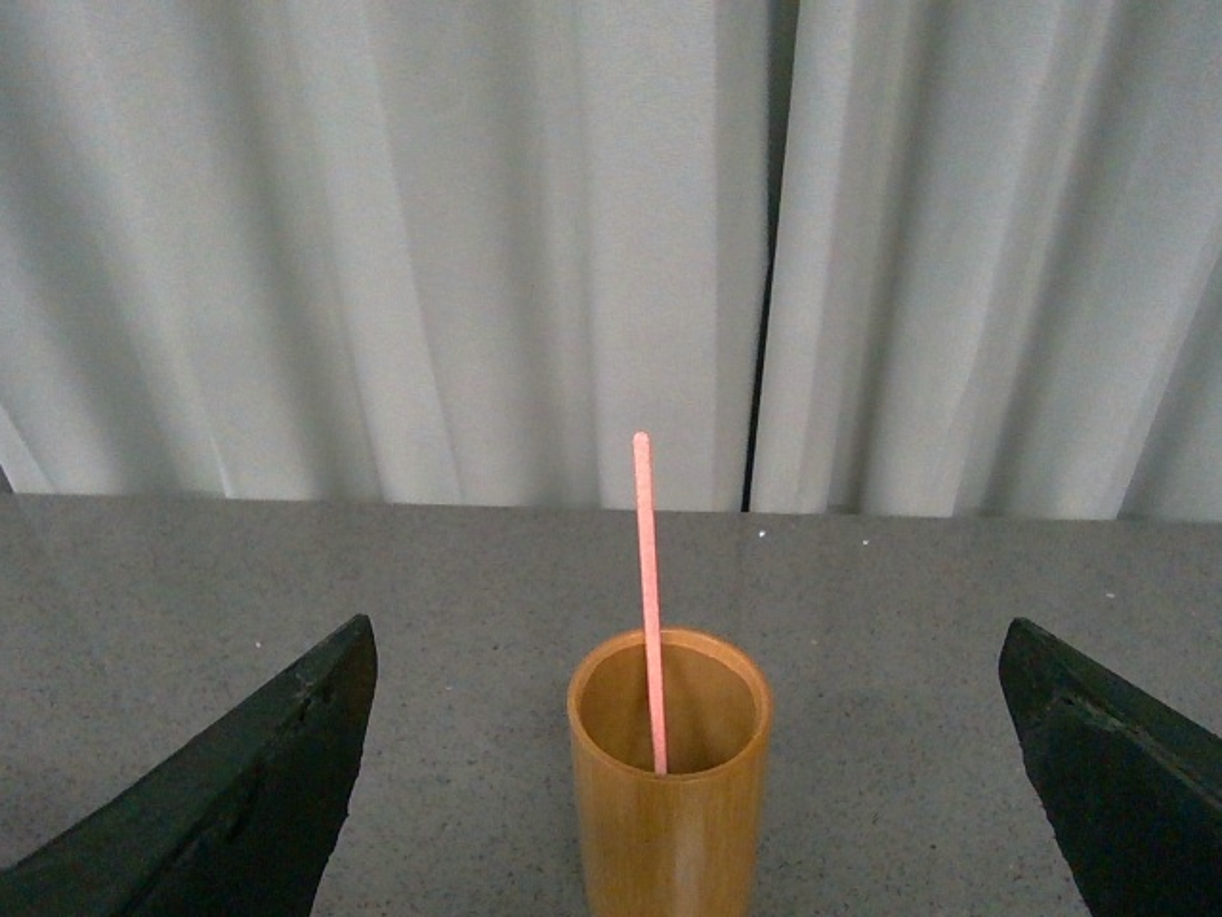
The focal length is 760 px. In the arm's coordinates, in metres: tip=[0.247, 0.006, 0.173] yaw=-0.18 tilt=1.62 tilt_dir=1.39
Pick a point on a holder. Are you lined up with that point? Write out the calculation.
Holder: at (671, 803)
Spot straight below the gripper: below the image
Gap right in the image ≈ 0.008 m
Gap up in the image ≈ 0.107 m
Image right, in the arm's axes = (cos(yaw), sin(yaw)) = (cos(-0.18), sin(-0.18)) = (0.984, -0.179)
Image up, in the arm's axes = (-sin(yaw), cos(yaw)) = (0.179, 0.984)
Move = gap right × image right + gap up × image up = 0.008 × (0.984, -0.179) + 0.107 × (0.179, 0.984) = (0.027, 0.104) m
Target = tip + move = (0.247, 0.006) + (0.027, 0.104) = (0.274, 0.110) m
Distance to move = √(0.027² + 0.104²) = 0.107 m
Lined up (within 0.02 m)? 0.107 ≥ 0.02, so no
